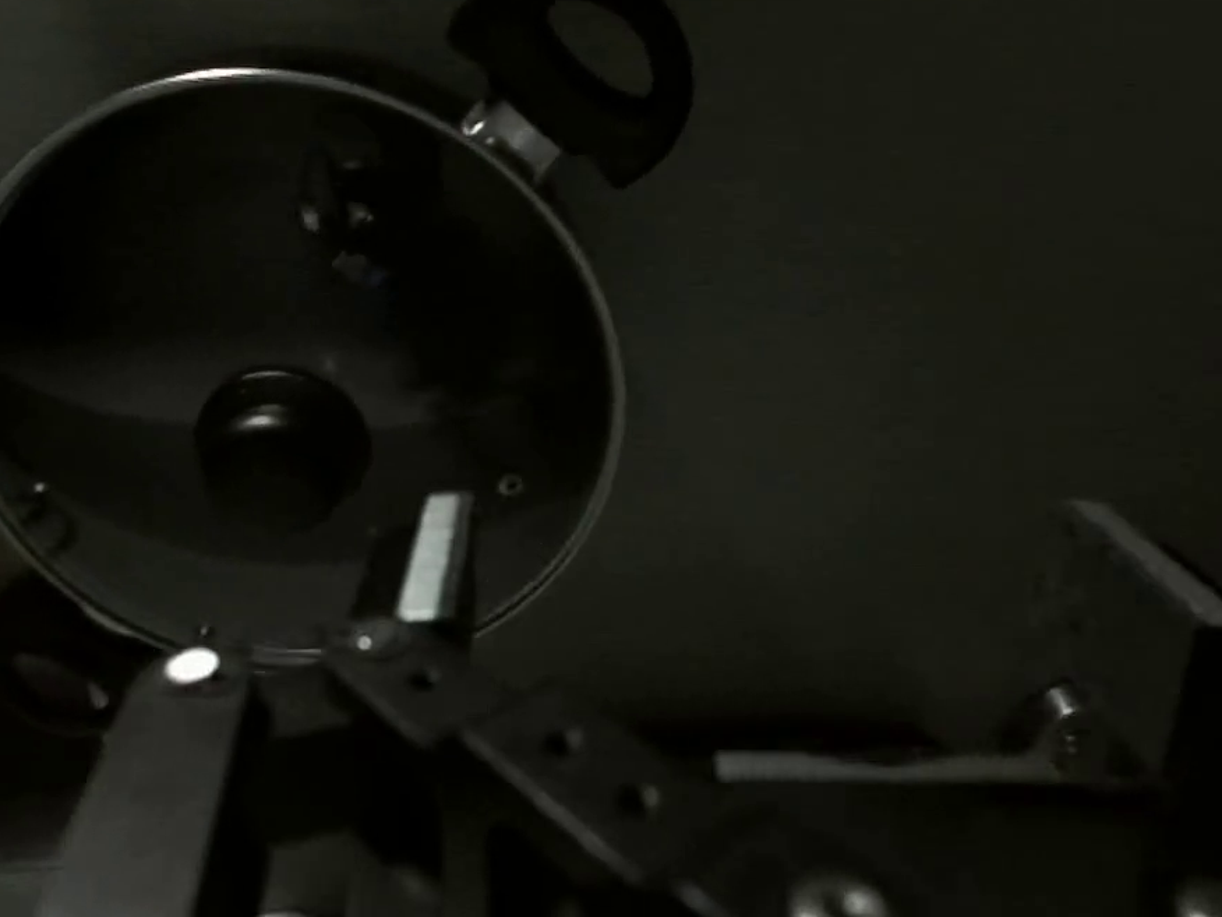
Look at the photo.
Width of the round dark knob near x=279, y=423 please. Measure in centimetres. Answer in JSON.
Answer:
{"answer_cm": 5.6}
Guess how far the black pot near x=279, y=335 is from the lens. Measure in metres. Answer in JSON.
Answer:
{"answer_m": 0.473}
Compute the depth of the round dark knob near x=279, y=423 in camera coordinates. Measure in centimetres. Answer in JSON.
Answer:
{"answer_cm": 33.8}
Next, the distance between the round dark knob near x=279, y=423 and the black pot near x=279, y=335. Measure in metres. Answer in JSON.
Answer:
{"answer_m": 0.146}
